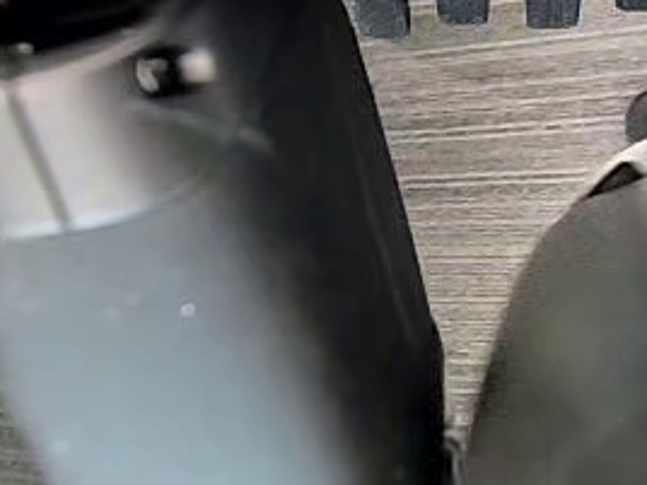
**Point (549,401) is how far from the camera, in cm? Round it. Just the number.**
8

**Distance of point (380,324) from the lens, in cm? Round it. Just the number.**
7

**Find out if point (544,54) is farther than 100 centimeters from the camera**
Nope

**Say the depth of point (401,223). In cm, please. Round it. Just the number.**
8

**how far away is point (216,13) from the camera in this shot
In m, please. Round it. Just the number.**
0.05

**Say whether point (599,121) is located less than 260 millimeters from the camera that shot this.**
Nope

